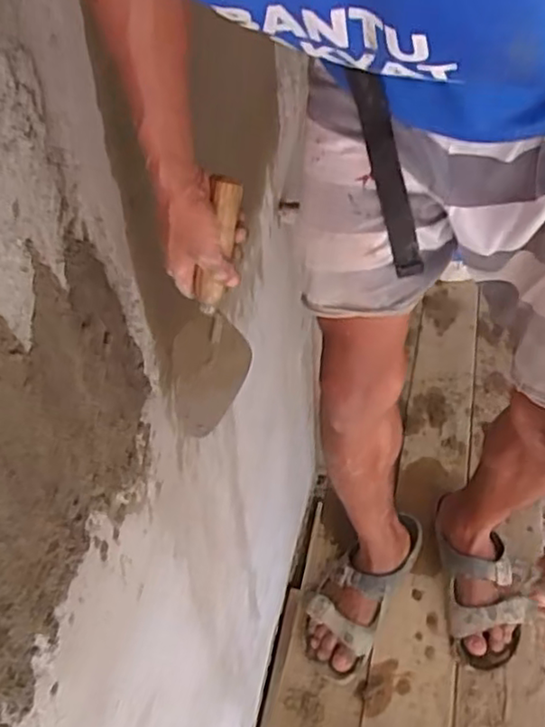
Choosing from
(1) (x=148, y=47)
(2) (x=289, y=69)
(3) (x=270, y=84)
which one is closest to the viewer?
(1) (x=148, y=47)

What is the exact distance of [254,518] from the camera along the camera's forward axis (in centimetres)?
207.8

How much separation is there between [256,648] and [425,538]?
1598 millimetres

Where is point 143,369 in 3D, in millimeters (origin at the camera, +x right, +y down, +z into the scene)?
(-214, 10, 1095)

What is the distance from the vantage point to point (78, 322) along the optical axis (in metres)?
0.86

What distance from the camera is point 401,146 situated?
530 millimetres

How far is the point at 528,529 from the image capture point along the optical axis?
101.0 cm

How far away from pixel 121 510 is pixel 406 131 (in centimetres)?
76.2

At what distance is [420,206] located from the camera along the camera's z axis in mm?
571

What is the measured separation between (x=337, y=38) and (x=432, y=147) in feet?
0.80

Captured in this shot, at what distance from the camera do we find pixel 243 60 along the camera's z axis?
1526 mm

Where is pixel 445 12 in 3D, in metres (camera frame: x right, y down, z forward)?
(0.070, -0.143, 0.268)

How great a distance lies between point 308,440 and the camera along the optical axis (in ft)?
9.33

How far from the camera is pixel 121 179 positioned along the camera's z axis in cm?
92.4

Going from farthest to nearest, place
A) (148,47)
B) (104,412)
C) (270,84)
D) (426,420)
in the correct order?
(270,84)
(426,420)
(104,412)
(148,47)

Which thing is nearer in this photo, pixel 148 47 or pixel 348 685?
pixel 148 47

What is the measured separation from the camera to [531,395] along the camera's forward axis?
22.53 inches

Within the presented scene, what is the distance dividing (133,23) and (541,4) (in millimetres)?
340

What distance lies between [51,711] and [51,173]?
71.9cm

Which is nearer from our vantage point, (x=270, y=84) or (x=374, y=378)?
(x=374, y=378)

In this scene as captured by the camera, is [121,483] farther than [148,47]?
Yes

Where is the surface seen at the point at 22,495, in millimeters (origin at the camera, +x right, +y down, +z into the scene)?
(-297, 158, 778)

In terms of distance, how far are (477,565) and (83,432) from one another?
0.58 m
